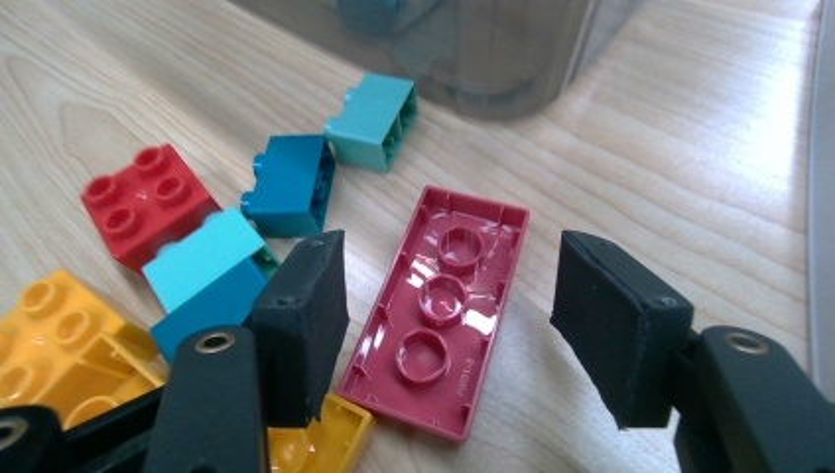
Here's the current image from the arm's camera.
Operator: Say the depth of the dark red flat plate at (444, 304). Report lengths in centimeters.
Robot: I'd estimate 10.3cm.
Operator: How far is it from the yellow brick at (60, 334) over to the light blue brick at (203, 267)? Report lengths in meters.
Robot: My estimate is 0.037m.
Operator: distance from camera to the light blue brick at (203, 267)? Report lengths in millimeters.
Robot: Approximately 121mm.
